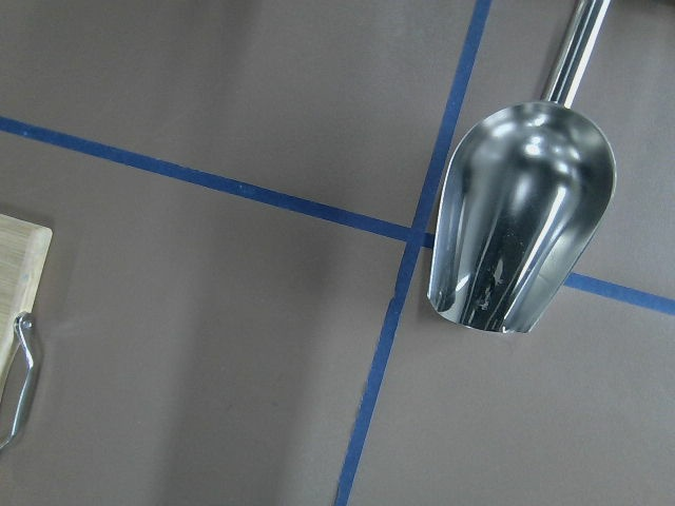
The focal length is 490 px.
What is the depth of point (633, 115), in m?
0.325
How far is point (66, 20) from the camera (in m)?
0.347
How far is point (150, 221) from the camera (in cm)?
34.5
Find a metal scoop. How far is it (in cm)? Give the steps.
Position in the image: (528, 189)
Edge pixels: (470, 130), (609, 200)
Apparent span = √((609 − 470)² + (200 − 130)²) = 156 px
True span ≈ 9.2 cm
Distance = focal length × true span ÷ apparent span = 490 × 9.2 ÷ 156 = 28.9 cm
